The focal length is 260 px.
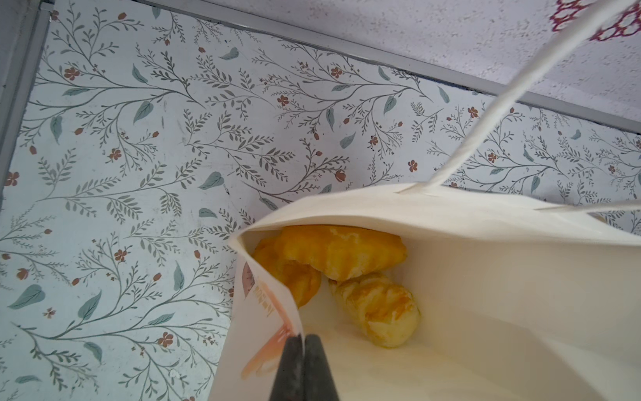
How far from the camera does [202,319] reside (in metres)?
0.31

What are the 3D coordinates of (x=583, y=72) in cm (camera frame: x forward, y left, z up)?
(47.5, -44.5, 20.2)

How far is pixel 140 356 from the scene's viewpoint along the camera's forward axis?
0.29 meters

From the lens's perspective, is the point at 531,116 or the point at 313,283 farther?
the point at 531,116

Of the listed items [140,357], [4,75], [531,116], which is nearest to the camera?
[140,357]

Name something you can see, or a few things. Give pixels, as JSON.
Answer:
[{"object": "bag", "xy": [477, 293]}]

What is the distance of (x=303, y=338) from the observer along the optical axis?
0.291ft

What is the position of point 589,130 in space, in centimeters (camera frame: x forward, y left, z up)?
(51.2, -49.0, 12.0)

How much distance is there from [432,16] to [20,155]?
0.55m

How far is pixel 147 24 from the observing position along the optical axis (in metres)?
0.33

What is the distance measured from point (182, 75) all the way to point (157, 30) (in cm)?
6.5

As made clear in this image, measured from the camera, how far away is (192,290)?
0.31 meters

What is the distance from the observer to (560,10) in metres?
0.37

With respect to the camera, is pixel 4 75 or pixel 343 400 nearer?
pixel 343 400

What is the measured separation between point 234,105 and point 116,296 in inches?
10.29

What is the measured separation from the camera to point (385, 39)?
1.381 ft

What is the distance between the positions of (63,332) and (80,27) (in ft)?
1.13

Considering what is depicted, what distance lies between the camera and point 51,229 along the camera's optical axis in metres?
0.28
